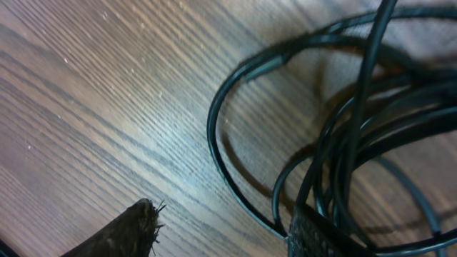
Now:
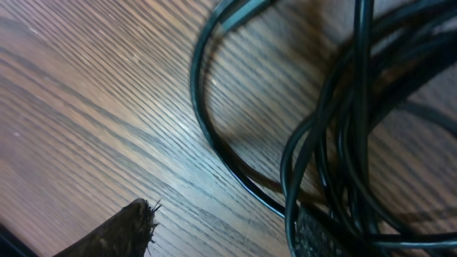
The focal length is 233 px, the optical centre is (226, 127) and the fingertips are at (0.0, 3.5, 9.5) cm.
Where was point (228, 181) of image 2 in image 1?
[230, 201]
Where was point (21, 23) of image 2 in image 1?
[56, 54]
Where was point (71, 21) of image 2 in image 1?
[106, 58]
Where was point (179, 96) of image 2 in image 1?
[195, 129]
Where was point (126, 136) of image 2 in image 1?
[141, 157]
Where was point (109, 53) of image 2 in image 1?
[137, 88]
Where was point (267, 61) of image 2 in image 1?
[270, 109]
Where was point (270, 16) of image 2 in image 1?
[275, 76]
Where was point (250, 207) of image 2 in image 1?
[246, 223]
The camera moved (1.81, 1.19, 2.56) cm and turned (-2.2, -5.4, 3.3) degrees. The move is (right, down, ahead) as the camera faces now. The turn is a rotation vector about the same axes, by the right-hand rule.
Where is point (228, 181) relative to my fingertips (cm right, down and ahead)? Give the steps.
Match in image 1: (230, 201)
Lens distortion: small
Without the rotation = (230, 201) rotated by (2.2, 5.4, -3.3) degrees = (256, 191)
Disparity in x = 256 - 228 = 28 px
Pixels from centre = 256 - 226 = 30 px
Depth = (focal length × move right - pixels from centre × move ahead) / disparity = (233 × 1.81 - 30 × 2.56) / 28 = (421.73 - 76.8) / 28 = 344.93 / 28 = 12.3 cm
Right of the camera = (x - centre x) × depth / focal length = (228 - 226) × 12.3 / 233 = 0.1 cm
Down from the camera = (y - centre y) × depth / focal length = (181 - 127) × 12.3 / 233 = 2.9 cm
From the fingertips = (right, down, depth) - fingertips = (0.1, 2.9, 12.3) - (0.0, 3.5, 9.5) = (0.1, -0.6, 2.8) cm
Between the fingers? no
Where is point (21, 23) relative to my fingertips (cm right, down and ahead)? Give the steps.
Match in image 1: (56, 54)
Lens distortion: small
Without the rotation = (56, 54) rotated by (2.2, 5.4, -3.3) degrees = (82, 58)
Disparity in x = 82 - 21 = 61 px
Pixels from centre = 82 - 226 = -144 px
Depth = (focal length × move right - pixels from centre × move ahead) / disparity = (233 × 1.81 - (-144) × 2.56) / 61 = (421.73 - (-368.64)) / 61 = 790.37 / 61 = 13.0 cm
Right of the camera ≈ -11.6 cm
Down from the camera ≈ -5.9 cm
From the fingertips = (right, down, depth) - fingertips = (-11.6, -5.9, 13.0) - (0.0, 3.5, 9.5) = (-11.6, -9.4, 3.5) cm
Between the fingers? no
